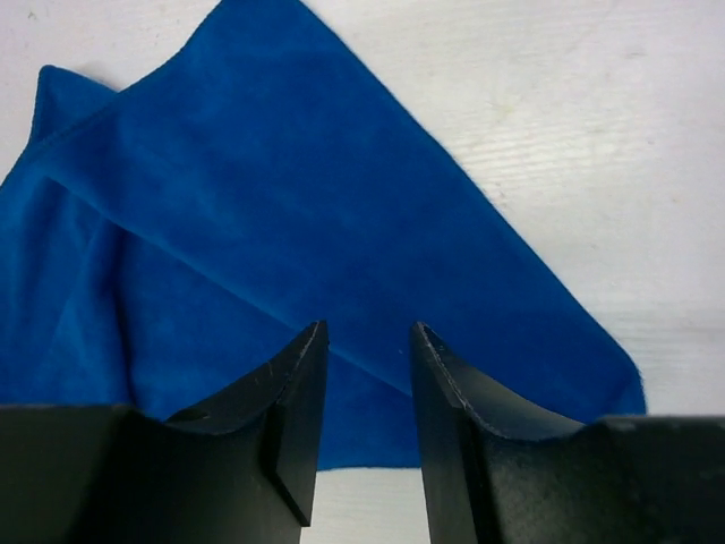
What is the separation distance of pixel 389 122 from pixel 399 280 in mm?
79

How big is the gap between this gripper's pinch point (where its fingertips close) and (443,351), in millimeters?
42

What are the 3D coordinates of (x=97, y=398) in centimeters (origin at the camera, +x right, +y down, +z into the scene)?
(-17.6, 7.7, 28.3)

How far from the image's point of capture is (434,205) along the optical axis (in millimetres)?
221

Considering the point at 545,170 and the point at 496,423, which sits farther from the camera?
the point at 545,170

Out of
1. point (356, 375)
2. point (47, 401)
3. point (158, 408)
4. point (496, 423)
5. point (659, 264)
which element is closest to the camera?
point (496, 423)

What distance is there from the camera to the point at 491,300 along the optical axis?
21.9 cm

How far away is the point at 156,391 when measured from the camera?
27.9 cm

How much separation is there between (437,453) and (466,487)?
0.084ft

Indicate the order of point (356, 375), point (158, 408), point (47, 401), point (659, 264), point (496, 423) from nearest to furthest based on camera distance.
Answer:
1. point (496, 423)
2. point (659, 264)
3. point (356, 375)
4. point (158, 408)
5. point (47, 401)

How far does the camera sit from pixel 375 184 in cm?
22.6

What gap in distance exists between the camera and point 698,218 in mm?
193

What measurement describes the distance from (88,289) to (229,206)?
111 mm

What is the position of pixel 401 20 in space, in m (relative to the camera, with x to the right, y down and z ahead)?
(0.015, -0.126, 0.216)

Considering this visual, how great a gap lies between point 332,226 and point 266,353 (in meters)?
0.083

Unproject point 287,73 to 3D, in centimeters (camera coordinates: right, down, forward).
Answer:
(-4.4, -10.7, 23.0)

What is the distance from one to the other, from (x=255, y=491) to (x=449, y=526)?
0.120ft

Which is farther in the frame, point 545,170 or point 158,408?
point 158,408

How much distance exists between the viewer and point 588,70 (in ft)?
0.647

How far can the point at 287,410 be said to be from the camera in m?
0.078

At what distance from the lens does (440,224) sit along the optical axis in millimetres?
221

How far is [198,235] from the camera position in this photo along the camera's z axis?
0.829ft

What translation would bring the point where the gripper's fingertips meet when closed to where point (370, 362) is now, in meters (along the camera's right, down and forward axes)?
(0.001, 0.026, 0.086)

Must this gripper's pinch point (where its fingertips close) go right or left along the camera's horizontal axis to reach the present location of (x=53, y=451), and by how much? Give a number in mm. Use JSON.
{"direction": "left", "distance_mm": 22}

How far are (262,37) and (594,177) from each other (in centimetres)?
18.0

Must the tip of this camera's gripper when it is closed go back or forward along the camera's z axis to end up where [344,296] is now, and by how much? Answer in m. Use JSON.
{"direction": "forward", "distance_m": 0.084}

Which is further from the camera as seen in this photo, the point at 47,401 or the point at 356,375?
the point at 47,401
